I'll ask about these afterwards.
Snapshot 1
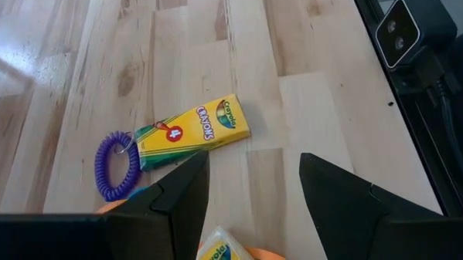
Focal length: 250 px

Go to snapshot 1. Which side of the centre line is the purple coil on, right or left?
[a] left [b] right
a
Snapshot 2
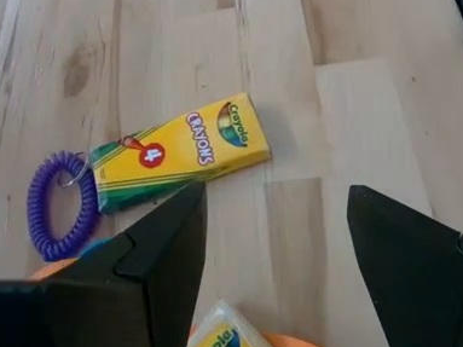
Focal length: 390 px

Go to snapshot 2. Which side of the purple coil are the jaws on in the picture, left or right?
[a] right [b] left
a
